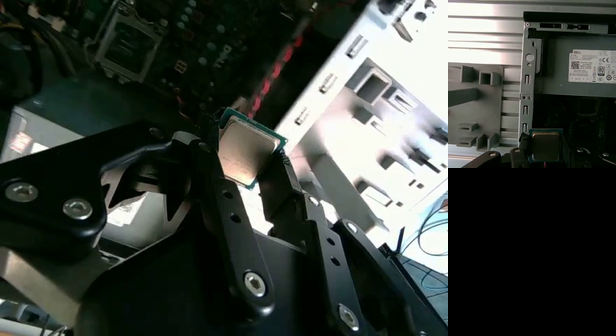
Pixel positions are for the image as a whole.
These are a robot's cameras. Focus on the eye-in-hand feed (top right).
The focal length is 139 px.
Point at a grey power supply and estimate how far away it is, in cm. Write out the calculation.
Location: (590, 67)
Edges: (587, 96), (590, 36)
Size in pixels = √((590 − 587)² + (96 − 36)²) = 60 px
Physical size ≈ 7.8 cm
Distance = focal length × physical size / size in pixels = 139 × 7.8 / 60 = 18.1 cm
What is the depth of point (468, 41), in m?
0.348
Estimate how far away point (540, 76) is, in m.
0.178
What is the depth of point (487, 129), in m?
0.345
